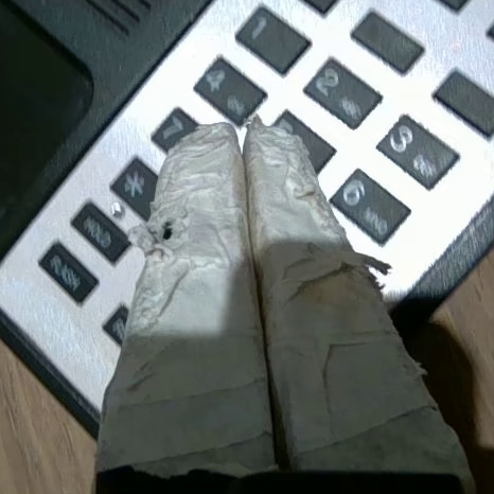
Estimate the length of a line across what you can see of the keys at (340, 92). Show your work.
Actual size ≈ 1.5 cm
Endpoints: (316, 74), (368, 113)
Apparent size = sqrt((368 - 316)^2 + (113 - 74)^2) = 65 px
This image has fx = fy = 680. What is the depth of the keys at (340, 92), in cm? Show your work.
Distance = focal length * actual size / apparent size = 680 * 1.5 / 65 = 15.7 cm
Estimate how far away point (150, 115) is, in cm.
16.4
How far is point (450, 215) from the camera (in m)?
0.143
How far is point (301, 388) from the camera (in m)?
0.074
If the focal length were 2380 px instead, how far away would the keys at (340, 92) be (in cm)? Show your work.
Distance = focal length * actual size / apparent size = 2380 * 1.5 / 65 = 54.9 cm
